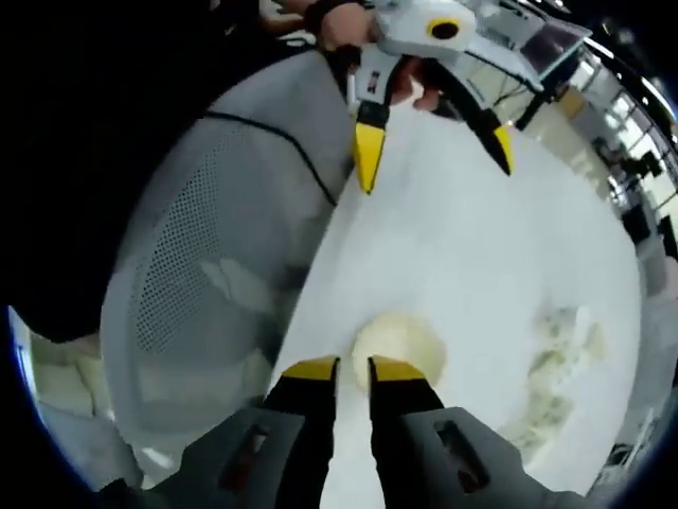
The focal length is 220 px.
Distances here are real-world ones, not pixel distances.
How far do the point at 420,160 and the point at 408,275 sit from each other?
0.185m

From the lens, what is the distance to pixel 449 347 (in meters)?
0.229

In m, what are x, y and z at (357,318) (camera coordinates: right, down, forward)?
(0.008, 0.065, 0.236)

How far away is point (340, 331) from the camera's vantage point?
0.756ft

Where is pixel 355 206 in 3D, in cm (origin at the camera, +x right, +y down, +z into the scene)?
(0.6, -6.6, 28.0)

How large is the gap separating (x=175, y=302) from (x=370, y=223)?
0.744 ft

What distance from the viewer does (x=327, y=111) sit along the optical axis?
0.788ft

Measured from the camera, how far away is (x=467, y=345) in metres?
0.230

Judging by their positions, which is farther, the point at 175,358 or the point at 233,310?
the point at 233,310

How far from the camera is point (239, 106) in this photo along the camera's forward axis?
0.154 meters

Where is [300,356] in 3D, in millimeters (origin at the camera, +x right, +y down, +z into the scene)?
(-53, 105, 220)

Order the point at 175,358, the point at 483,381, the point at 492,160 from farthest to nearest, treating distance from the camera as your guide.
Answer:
the point at 492,160 → the point at 483,381 → the point at 175,358

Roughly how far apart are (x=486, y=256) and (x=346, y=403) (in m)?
0.256

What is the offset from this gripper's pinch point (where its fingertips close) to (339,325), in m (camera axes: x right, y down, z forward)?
(-0.023, 0.016, 0.105)

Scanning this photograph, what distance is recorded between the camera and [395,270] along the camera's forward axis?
0.837 ft

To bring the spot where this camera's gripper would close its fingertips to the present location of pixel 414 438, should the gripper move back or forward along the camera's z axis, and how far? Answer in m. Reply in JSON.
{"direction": "back", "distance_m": 0.082}

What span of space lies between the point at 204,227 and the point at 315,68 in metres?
0.219

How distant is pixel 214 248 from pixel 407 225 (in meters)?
0.219

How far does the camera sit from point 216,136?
0.485 ft

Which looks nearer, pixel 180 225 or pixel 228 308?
pixel 180 225

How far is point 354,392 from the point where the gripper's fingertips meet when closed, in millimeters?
120

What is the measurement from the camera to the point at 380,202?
0.284 meters

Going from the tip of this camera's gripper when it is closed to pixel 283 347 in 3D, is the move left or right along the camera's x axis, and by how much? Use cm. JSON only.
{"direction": "left", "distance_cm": 8.3}

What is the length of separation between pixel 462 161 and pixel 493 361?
31.1 centimetres

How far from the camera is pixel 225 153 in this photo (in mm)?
160

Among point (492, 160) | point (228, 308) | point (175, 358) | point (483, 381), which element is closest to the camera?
point (175, 358)

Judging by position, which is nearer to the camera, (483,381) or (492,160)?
(483,381)
